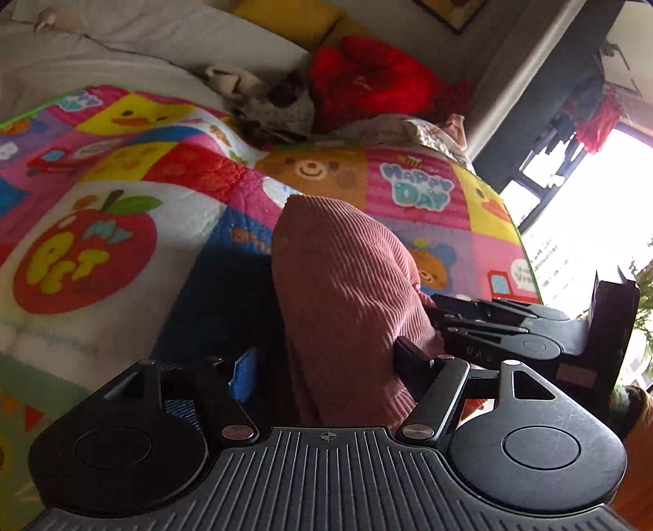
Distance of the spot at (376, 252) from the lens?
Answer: 169 mm.
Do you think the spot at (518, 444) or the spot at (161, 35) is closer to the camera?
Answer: The spot at (518, 444).
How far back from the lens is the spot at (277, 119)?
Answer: 704 mm.
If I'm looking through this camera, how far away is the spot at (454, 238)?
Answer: 479 mm.
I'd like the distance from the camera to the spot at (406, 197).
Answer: 501 mm.
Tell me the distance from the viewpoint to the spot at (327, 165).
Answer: 498 mm.
